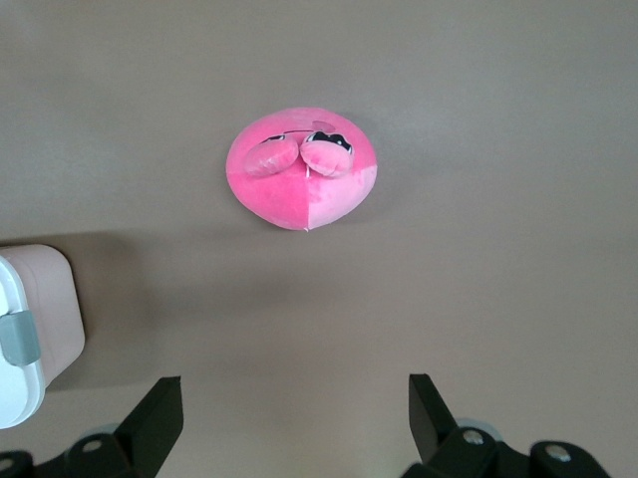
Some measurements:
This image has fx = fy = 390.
The gap between the jaw tips and the toy at column 302, row 164 is about 29 centimeters.
